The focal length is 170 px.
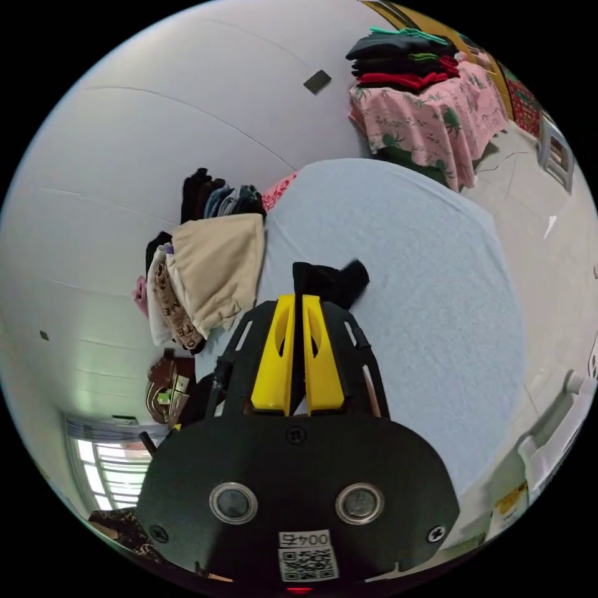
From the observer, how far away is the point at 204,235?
53.5 cm

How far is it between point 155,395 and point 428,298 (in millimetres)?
2722

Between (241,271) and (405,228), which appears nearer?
(405,228)

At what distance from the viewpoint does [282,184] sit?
0.626m

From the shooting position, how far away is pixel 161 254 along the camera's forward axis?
494 millimetres

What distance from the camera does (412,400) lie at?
0.216 metres

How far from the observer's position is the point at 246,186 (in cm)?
61.9

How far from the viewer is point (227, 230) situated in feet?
1.775

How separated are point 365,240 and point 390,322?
17.6 centimetres

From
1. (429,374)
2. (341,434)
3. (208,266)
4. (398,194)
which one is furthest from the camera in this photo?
(208,266)

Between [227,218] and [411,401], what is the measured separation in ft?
2.341

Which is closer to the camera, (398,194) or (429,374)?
(429,374)

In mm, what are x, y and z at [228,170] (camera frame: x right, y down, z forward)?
(-372, -713, 714)

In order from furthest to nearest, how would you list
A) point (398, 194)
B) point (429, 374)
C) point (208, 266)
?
1. point (208, 266)
2. point (398, 194)
3. point (429, 374)

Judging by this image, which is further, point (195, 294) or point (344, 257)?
point (195, 294)

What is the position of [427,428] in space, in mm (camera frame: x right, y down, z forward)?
(206, 198, 187)

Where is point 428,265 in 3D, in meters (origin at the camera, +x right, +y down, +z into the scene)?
(0.218, -0.065, 0.236)

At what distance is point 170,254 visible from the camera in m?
0.518

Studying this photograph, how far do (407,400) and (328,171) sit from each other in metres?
0.618

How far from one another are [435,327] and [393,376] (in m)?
0.104

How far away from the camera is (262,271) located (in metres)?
0.586

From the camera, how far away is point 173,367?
1396mm

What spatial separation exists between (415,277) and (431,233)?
87mm
